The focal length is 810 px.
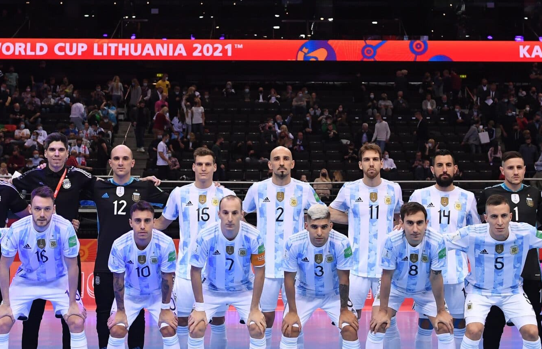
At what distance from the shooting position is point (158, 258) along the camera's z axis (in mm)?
8586

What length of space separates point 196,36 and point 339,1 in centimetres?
730

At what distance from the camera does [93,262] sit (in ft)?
62.5

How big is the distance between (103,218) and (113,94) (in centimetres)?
1979

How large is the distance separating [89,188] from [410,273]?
3.80 metres

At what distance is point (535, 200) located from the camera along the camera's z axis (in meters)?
9.25

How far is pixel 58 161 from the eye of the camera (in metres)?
9.15

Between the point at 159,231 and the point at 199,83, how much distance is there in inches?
996

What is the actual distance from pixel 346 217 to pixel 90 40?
76.6ft

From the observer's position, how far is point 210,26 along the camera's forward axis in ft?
105

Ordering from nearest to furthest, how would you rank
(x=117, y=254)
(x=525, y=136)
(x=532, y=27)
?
(x=117, y=254) → (x=525, y=136) → (x=532, y=27)

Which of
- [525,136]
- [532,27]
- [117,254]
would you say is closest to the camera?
[117,254]

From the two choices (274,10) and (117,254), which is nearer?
(117,254)

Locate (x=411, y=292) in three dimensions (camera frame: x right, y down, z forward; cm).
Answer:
(152, 127, 871)

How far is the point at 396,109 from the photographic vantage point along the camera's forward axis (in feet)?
94.1

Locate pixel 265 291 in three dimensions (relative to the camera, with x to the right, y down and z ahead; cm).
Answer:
(-7, 131, 901)

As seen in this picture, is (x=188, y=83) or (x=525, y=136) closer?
(x=525, y=136)

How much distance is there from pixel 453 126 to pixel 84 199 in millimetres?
20121

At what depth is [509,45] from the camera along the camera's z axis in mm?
31239

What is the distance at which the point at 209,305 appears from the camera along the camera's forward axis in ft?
28.8

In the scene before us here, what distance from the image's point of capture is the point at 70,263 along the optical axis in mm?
8593

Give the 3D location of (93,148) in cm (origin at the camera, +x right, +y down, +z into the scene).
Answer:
(-551, -81, 2515)
